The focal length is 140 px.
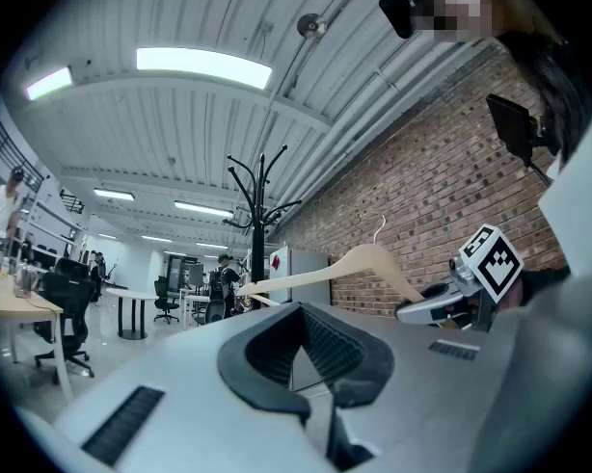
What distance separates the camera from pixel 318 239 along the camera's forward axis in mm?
2047

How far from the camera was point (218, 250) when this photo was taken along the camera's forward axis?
4.746 metres

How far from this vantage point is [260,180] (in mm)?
632

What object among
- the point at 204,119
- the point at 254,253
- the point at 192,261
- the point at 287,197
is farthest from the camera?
the point at 192,261

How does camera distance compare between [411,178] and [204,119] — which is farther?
[204,119]

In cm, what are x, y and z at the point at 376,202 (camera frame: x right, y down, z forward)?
(76.8, -32.4, 126.1)

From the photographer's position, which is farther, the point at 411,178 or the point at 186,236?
the point at 186,236

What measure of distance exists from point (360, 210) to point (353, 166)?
0.595 metres

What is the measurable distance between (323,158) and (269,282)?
1.801m

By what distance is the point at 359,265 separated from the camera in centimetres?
22.5

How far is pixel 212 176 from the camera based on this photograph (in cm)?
233.4

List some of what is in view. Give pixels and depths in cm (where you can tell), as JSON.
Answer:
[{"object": "hanger", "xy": [351, 264]}, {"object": "rack", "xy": [258, 231], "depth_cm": 57.4}]

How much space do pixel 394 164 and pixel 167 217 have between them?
5121mm

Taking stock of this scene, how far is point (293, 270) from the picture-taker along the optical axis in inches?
56.91

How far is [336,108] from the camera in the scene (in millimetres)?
1309

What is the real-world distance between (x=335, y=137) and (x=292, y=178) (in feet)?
4.220

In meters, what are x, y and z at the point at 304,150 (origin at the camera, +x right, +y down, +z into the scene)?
(0.113, -1.248, 1.928)

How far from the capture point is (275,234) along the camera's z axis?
12.610 feet
